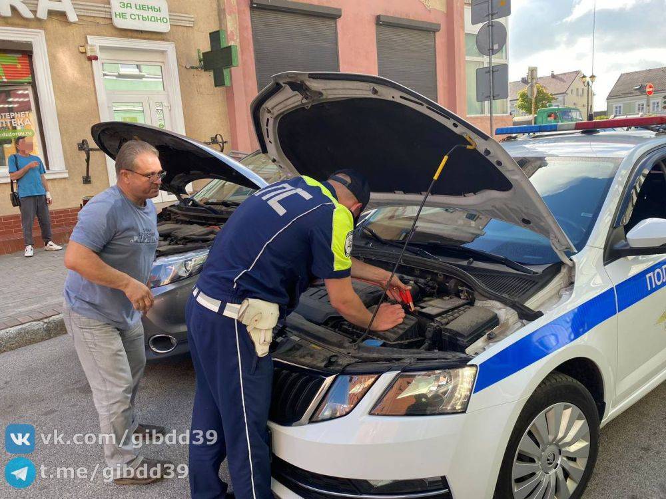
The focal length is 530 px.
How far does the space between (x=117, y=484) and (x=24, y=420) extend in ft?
3.63

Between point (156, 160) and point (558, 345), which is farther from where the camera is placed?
point (156, 160)

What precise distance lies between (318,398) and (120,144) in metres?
3.51

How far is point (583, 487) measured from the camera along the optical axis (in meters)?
2.37

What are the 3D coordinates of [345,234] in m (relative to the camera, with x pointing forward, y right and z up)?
(2.05, 0.05, 0.06)

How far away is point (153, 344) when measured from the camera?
3.56 m

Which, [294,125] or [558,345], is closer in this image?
[558,345]

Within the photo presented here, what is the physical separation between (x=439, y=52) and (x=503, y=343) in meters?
14.7

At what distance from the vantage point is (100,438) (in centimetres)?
317

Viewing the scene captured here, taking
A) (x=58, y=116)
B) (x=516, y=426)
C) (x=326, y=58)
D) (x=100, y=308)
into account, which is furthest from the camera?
(x=326, y=58)

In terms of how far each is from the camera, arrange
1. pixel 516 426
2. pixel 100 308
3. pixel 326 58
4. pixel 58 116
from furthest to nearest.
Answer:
pixel 326 58 → pixel 58 116 → pixel 100 308 → pixel 516 426

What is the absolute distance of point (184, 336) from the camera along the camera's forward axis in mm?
3547

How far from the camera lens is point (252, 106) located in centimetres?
294

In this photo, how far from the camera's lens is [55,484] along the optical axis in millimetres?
2744

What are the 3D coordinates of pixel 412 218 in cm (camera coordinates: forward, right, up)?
(338, 51, 20)

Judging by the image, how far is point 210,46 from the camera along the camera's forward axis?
10414 millimetres

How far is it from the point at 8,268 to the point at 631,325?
24.2ft

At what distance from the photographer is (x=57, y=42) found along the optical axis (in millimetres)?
8625

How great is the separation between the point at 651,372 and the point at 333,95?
2209mm

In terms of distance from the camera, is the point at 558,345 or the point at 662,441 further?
the point at 662,441

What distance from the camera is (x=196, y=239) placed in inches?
159

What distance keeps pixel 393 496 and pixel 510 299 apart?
96 centimetres

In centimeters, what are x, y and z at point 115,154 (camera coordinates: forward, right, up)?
(473, -196, 85)
